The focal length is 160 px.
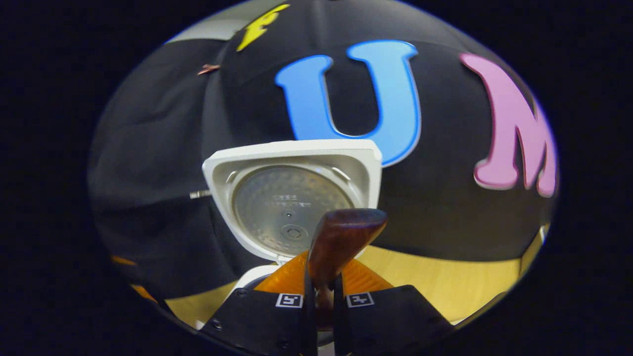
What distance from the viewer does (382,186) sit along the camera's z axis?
0.997ft

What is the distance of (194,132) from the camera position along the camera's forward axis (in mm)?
389

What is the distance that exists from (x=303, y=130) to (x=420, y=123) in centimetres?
23.1

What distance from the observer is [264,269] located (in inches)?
10.90

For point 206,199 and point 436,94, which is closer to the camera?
point 436,94

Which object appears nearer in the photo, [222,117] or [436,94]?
[436,94]

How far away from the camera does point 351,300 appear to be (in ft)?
0.183

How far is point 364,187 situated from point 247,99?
0.370 metres

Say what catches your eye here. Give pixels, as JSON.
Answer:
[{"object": "open lid", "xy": [292, 198]}]

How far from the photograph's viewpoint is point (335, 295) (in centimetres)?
6.5

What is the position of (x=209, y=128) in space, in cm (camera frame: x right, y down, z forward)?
(-33.6, -19.2, 38.6)

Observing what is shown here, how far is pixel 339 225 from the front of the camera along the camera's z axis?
0.061m

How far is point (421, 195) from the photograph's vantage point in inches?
10.38

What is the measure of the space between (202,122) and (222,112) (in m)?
0.092

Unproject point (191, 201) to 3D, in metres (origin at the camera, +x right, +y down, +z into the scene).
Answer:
(-0.581, 0.102, 0.556)

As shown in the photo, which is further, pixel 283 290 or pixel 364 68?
pixel 364 68

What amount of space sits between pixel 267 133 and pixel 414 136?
31.0 centimetres

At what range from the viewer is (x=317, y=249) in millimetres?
71
